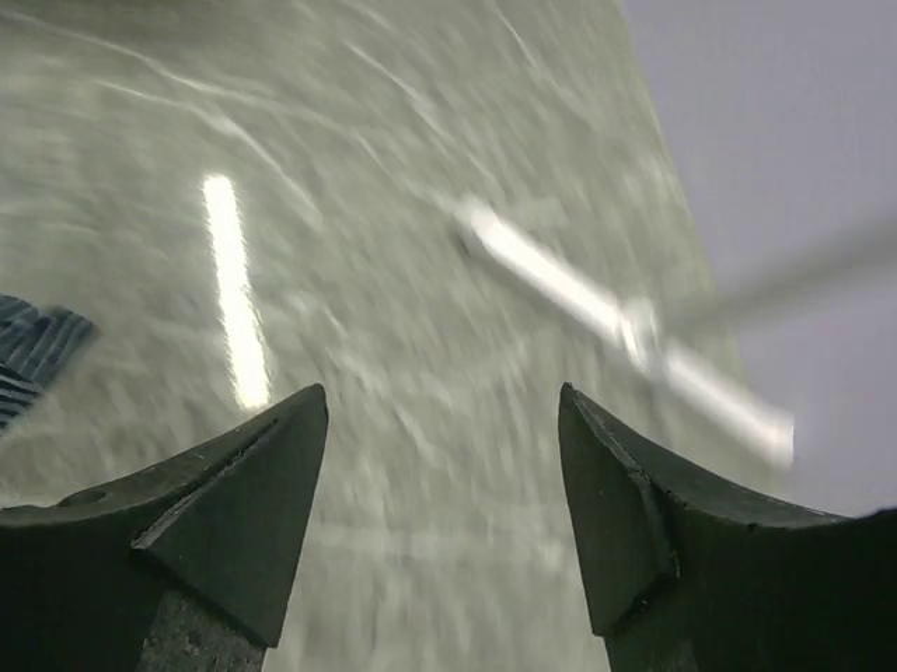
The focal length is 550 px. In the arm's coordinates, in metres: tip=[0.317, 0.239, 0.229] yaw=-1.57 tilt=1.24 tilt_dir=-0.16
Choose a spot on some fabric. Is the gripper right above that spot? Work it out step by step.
Fabric: pixel (38, 339)
Where the gripper would land: (298, 465)
Gap right in the picture ~ -0.146 m
Gap up in the picture ~ 0.060 m
Picture right, in the arm's axes = (cos(yaw), sin(yaw)) = (cos(-1.57), sin(-1.57)) = (0.001, -1.000)
Picture up, in the arm's axes = (-sin(yaw), cos(yaw)) = (1.000, 0.001)
Move = gap right * picture right + gap up * picture up = -0.146 * (0.001, -1.000) + 0.060 * (1.000, 0.001) = (0.060, 0.146) m
New position = tip + move = (0.317, 0.239) + (0.060, 0.146) = (0.377, 0.385) m
Length of the move = sqrt(0.060**2 + 0.146**2) = 0.158 m
Lined up (within 0.02 m)? 0.158 >= 0.02, so no
